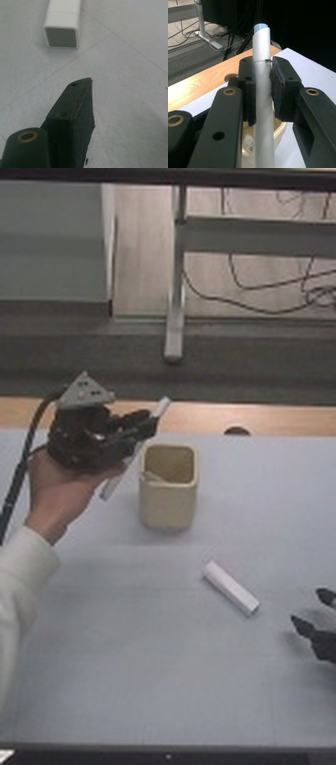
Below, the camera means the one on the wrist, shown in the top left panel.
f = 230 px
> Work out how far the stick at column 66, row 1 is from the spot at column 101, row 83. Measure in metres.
roughly 0.056 metres
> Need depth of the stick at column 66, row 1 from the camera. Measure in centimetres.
It's 14.5 centimetres away.
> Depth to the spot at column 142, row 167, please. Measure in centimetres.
Roughly 10.9 centimetres.
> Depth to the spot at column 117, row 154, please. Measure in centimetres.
It's roughly 11.4 centimetres from the lens.
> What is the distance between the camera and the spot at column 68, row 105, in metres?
It's 0.077 metres away.
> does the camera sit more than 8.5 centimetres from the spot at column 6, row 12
yes
